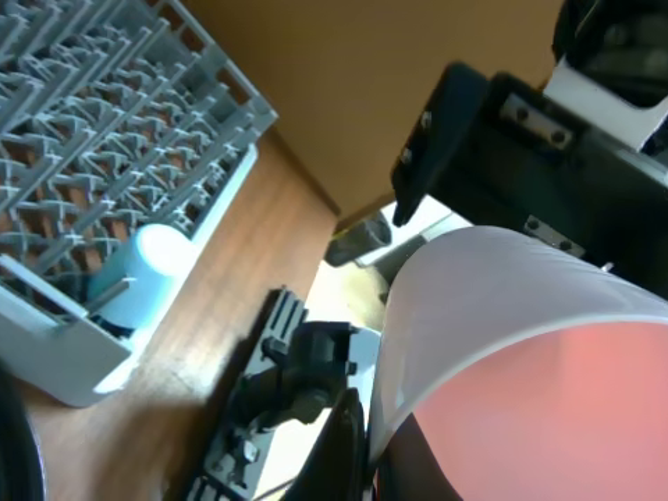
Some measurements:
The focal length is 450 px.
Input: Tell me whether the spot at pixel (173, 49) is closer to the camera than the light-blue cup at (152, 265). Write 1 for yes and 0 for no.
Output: 0
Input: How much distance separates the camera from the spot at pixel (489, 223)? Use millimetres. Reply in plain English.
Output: The depth is 220 millimetres.
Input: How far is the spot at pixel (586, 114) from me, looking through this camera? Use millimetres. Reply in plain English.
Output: 192 millimetres.
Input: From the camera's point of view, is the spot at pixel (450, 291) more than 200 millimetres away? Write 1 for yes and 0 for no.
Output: 0
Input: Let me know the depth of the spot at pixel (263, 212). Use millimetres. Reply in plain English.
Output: 769 millimetres from the camera.
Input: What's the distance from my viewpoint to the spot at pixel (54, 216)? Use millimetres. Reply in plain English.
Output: Around 459 millimetres.
